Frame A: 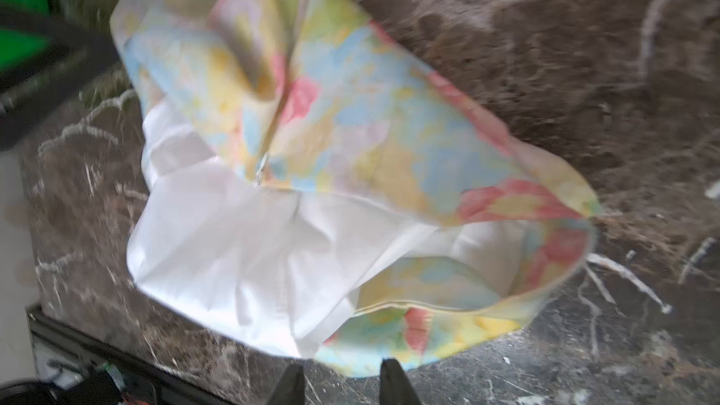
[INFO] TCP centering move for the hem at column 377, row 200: right by 2.0 cm and up by 2.4 cm
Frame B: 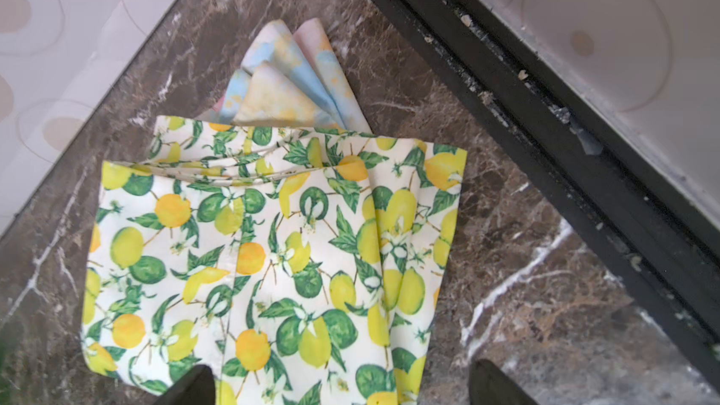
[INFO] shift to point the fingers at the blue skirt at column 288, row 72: left by 3.8 cm and up by 8.0 cm
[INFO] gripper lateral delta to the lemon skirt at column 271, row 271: left by 4.5 cm
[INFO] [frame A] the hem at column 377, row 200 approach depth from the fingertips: 7.9 cm
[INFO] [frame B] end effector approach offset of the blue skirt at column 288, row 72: 17.0 cm
